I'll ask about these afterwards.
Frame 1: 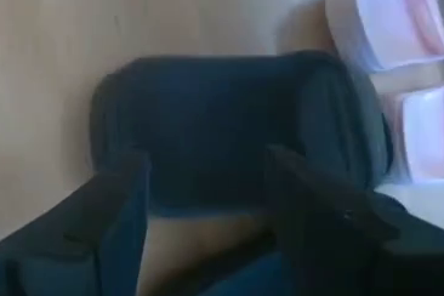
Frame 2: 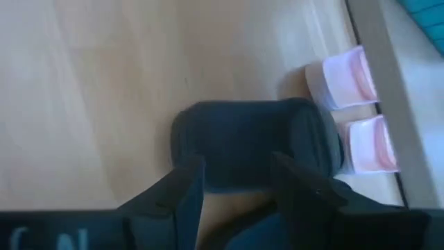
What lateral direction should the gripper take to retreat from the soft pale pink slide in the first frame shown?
Left.

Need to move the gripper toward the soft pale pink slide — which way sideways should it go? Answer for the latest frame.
Right.

